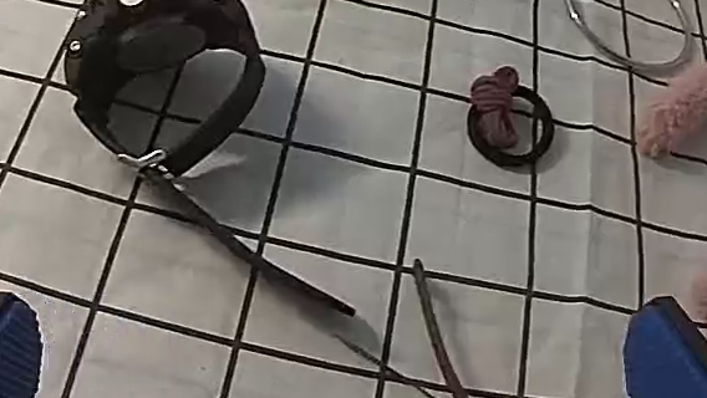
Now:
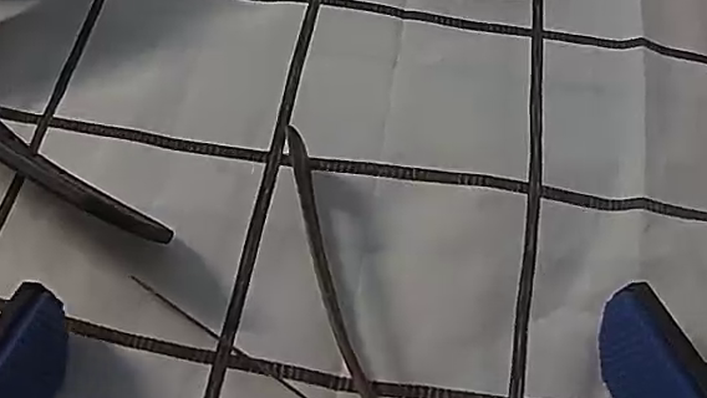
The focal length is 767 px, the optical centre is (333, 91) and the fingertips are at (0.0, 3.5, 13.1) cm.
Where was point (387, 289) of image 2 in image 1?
[459, 340]
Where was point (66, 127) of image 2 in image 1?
[275, 243]
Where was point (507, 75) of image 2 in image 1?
[516, 224]
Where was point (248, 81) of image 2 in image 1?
[377, 221]
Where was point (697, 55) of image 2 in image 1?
[617, 214]
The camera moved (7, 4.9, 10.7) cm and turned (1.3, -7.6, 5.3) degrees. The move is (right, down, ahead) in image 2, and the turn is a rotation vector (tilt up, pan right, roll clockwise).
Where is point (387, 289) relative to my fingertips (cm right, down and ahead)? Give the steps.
In image 1: (459, 340)
Lens distortion: small
Without the rotation = (459, 340) rotated by (-1.3, 7.6, -5.3) degrees = (592, 350)
Disparity in x = 592 − 387 = 205 px
Pixels from centre = 592 − 333 = 259 px
Depth = (focal length × move right − pixels from centre × move ahead) ÷ disparity = (767 × 7 − 259 × 10.7) ÷ 205 = (5369 − 2771.3) ÷ 205 = 2597.7 ÷ 205 = 12.7 cm
Right of the camera = (x − centre x) × depth ÷ focal length = (387 − 333) × 12.7 ÷ 767 = 0.9 cm
Down from the camera = (y − centre y) × depth ÷ focal length = (289 − 91) × 12.7 ÷ 767 = 3.3 cm
From the fingertips = (right, down, depth) − fingertips = (0.9, 3.3, 12.7) − (0.0, 3.5, 13.1) = (0.9, -0.2, -0.4) cm
Is that point where the fingertips would close? yes
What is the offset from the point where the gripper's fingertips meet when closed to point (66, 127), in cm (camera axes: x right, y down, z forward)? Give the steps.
In image 1: (275, 243)
Lens distortion: small
Without the rotation = (275, 243) rotated by (-1.3, 7.6, -5.3) degrees = (392, 261)
Disparity in x = 392 − 66 = 326 px
Pixels from centre = 392 − 333 = 59 px
Depth = (focal length × move right − pixels from centre × move ahead) ÷ disparity = (767 × 7 − 59 × 10.7) ÷ 326 = (5369 − 631.3) ÷ 326 = 4737.7 ÷ 326 = 14.5 cm
Right of the camera ≈ -5.3 cm
Down from the camera ≈ 0.7 cm
From the fingertips = (right, down, depth) − fingertips = (-5.3, 0.7, 14.5) − (0.0, 3.5, 13.1) = (-5.3, -2.8, 1.4) cm
Is that point where the fingertips would close? no
